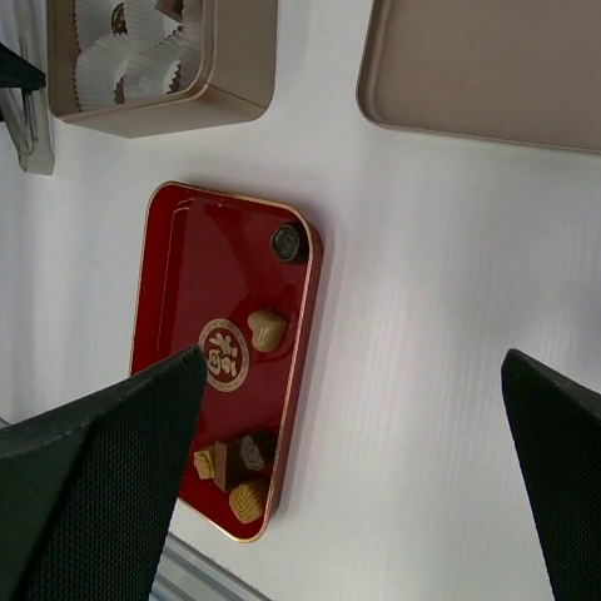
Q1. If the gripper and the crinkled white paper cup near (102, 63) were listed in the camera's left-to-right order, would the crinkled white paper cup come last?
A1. No.

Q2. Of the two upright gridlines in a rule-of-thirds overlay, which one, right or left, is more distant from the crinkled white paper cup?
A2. Right.

